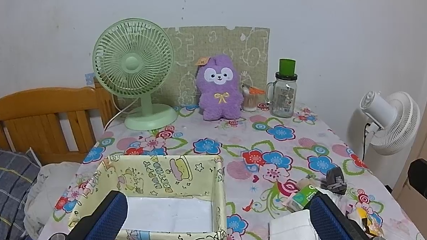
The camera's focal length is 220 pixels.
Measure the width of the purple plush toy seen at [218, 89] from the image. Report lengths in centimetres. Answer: 12.8 cm
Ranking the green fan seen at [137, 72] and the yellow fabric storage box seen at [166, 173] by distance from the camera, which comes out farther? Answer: The green fan
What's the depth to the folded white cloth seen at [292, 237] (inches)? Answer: 10.9 in
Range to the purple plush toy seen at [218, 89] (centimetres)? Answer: 67.3 cm
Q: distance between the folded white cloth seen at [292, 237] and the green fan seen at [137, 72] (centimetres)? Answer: 49.5 cm
